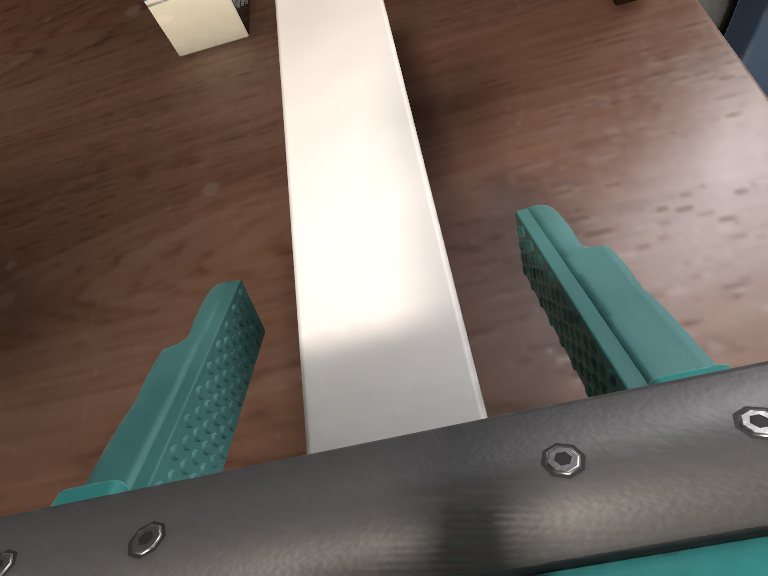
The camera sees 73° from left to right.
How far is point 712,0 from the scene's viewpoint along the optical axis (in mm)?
547

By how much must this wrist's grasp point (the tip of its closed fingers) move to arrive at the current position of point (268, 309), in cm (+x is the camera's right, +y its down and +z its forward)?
(-5.2, 1.4, 8.2)

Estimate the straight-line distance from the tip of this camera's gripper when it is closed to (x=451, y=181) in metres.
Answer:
0.109

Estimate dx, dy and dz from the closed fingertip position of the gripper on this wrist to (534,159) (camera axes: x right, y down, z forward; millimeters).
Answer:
(71, -56, 89)

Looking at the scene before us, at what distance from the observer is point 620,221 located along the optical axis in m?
0.217

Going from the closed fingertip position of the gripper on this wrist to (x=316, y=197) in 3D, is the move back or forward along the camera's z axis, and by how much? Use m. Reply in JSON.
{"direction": "back", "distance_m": 0.026}

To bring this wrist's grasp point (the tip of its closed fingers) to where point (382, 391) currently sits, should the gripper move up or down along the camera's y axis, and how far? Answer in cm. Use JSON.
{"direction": "down", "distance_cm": 2.4}

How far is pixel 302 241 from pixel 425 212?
3.0cm

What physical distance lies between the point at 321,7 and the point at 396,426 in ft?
0.441

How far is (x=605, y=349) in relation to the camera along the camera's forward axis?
0.290ft

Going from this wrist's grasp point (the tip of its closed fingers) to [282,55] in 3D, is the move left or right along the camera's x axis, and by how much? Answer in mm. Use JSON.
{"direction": "left", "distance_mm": 30}

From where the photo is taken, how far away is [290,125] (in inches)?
5.53

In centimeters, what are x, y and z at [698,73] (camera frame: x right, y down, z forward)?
(14.9, -10.2, 24.4)

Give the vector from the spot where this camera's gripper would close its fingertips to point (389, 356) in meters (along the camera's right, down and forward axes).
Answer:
(0.002, 0.018, -0.050)

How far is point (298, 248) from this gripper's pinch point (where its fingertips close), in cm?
3.8

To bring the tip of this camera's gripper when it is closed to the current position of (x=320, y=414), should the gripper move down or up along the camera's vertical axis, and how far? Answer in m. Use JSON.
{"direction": "down", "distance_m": 0.029}

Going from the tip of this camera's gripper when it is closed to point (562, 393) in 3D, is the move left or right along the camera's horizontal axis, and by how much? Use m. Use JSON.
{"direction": "right", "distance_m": 0.066}

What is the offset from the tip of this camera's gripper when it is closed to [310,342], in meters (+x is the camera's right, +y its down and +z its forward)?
(-0.015, 0.016, -0.045)

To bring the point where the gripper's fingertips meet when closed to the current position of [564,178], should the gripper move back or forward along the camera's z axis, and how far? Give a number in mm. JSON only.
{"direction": "forward", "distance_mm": 80}
